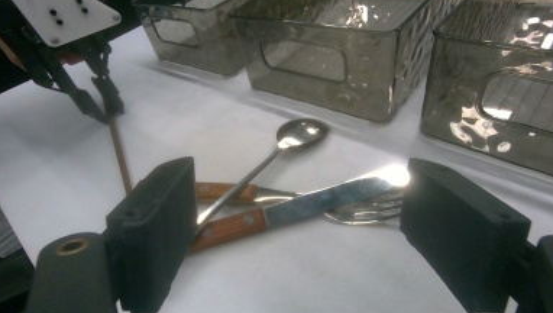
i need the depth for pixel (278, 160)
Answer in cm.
24.6 centimetres.
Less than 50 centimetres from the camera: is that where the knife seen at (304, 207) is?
Yes.
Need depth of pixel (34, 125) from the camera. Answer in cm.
35.8 centimetres.
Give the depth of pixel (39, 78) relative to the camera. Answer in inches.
11.0 inches.
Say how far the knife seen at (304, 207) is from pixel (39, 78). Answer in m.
0.268 metres.
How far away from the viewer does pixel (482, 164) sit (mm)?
208 millimetres.
